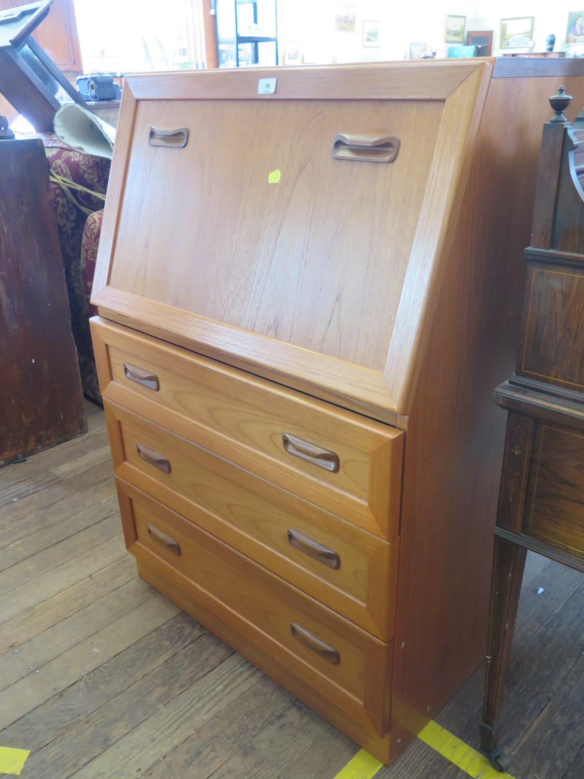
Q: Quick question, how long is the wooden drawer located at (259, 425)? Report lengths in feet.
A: 2.2 ft
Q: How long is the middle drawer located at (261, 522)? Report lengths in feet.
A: 2.4 ft
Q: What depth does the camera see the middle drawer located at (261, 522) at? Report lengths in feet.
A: 6.7 ft
